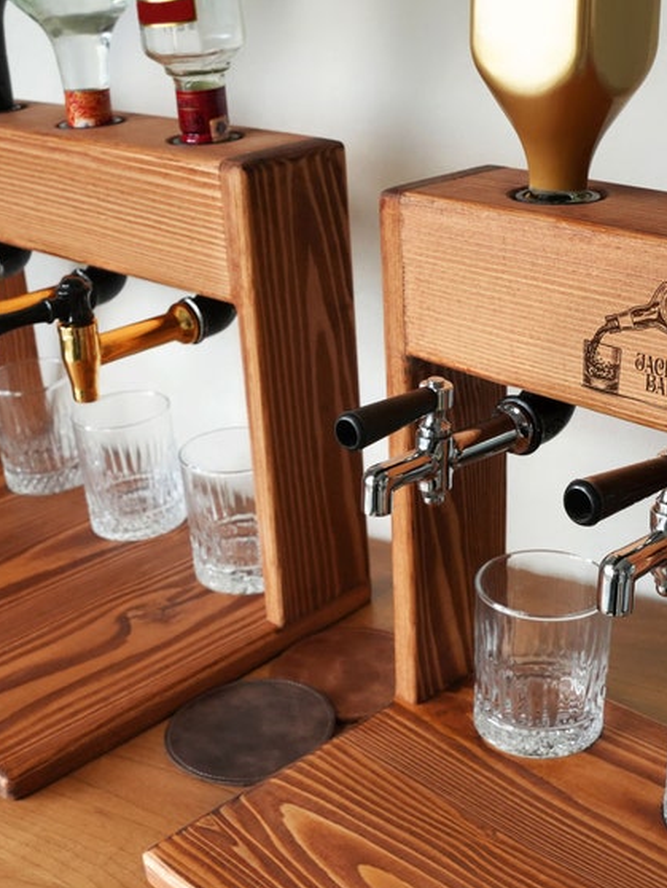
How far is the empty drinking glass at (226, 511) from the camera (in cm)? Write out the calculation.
Opposite edges: (212, 430), (229, 595)
True size ≈ 12.9 cm
Size in the image = √((229 − 212)² + (595 − 430)²) = 166 px
Focal length ≈ 1280 px
Depth = focal length × true size ÷ size in the image = 1280 × 12.9 ÷ 166 = 99.5 cm
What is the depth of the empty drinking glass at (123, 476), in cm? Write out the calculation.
Opposite edges: (118, 392), (141, 541)
True size ≈ 12.7 cm
Size in the image = √((141 − 118)² + (541 − 392)²) = 151 px
Depth = focal length × true size ÷ size in the image = 1280 × 12.7 ÷ 151 = 107.7 cm
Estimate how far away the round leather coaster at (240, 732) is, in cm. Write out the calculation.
Opposite edges: (177, 766), (322, 693)
True size ≈ 10.8 cm
Size in the image = √((322 − 177)² + (766 − 693)²) = 162 px
Depth = focal length × true size ÷ size in the image = 1280 × 10.8 ÷ 162 = 85.3 cm
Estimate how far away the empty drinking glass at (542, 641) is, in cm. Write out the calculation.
Opposite edges: (544, 550), (541, 758)
True size ≈ 13.1 cm
Size in the image = √((544 − 541)² + (758 − 550)²) = 208 px
Depth = focal length × true size ÷ size in the image = 1280 × 13.1 ÷ 208 = 80.6 cm
